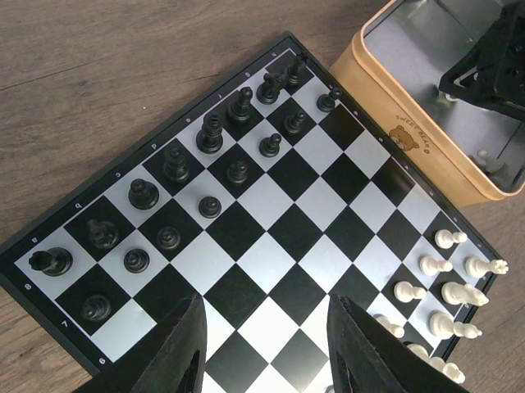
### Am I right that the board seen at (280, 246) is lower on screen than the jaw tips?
Nope.

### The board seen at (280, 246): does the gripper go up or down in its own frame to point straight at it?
Shift down.

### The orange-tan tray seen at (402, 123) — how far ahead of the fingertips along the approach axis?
It's 19.6 cm.

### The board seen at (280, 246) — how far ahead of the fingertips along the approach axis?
It's 12.8 cm.

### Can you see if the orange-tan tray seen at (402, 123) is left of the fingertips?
nope

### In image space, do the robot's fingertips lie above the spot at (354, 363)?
Yep.

